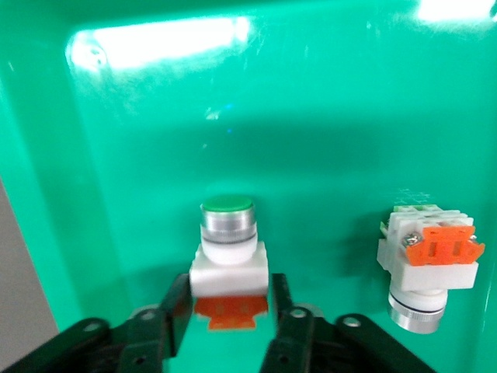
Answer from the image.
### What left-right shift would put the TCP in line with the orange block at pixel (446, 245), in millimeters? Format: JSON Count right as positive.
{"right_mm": 103}

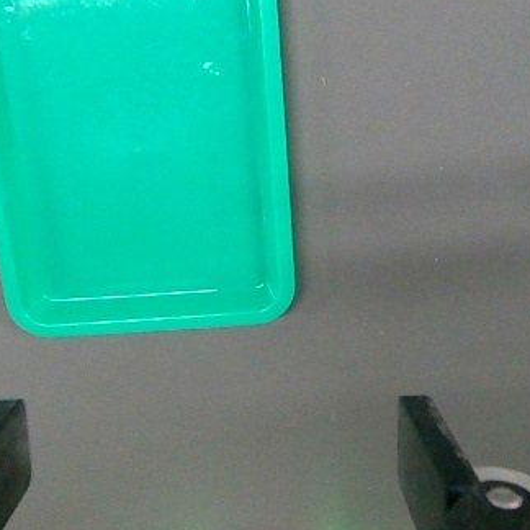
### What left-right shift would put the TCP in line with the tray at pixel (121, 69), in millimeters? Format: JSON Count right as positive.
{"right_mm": -105}

